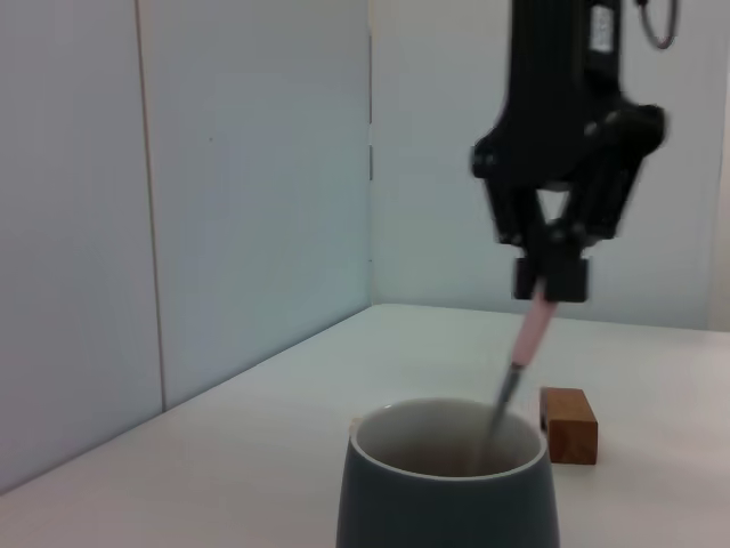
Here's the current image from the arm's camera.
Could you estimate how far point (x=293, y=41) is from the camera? Approx. 67.7 cm
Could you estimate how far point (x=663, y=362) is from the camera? Approx. 63.0 cm
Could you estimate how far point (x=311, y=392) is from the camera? Approx. 57.7 cm
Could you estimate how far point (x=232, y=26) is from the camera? Approx. 58.7 cm
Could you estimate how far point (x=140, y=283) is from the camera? Approx. 50.5 cm
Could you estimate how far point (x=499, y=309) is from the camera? Approx. 83.9 cm
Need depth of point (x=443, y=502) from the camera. Approx. 23.5 cm
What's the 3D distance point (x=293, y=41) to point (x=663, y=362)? Approx. 45.7 cm
